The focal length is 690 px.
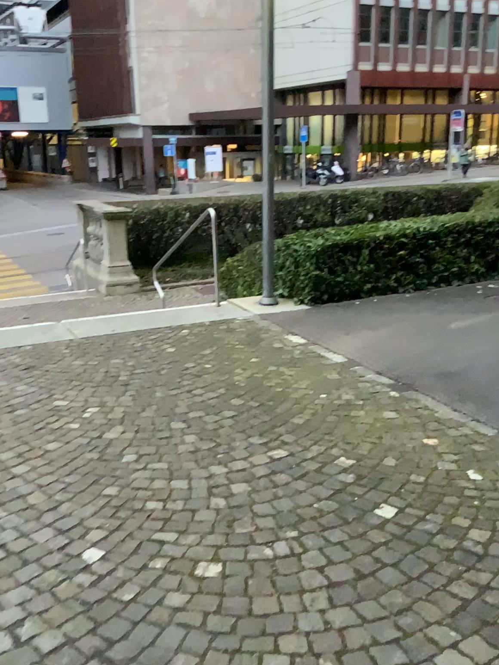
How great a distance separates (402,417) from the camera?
393cm

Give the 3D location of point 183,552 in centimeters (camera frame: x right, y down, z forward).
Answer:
(-25, 85, 263)

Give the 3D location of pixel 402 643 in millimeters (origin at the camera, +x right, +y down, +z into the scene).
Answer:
(476, 965, 2129)

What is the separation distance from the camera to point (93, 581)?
2465 millimetres

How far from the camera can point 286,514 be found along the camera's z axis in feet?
9.51

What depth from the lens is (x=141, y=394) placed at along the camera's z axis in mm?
4363

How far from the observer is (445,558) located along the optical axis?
2.56m

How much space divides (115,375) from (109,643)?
269cm

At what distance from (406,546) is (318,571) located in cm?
39

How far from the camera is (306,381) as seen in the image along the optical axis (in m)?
4.56

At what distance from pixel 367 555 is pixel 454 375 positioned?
2315 mm

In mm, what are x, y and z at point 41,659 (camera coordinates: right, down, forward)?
(-636, 1000, 2091)

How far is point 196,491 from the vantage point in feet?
10.2

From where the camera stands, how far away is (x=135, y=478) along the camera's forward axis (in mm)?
3248

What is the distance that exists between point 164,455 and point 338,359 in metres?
1.90

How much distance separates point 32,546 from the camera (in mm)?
2697
